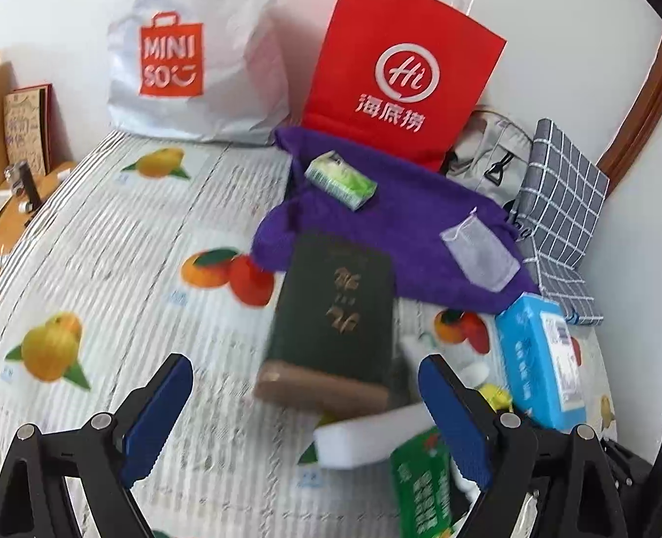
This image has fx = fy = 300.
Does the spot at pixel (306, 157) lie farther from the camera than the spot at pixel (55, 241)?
yep
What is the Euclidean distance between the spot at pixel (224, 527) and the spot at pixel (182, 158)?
approx. 14.7 inches
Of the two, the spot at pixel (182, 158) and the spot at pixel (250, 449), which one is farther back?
the spot at pixel (182, 158)
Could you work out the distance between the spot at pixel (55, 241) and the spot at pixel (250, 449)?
approx. 10.3 inches
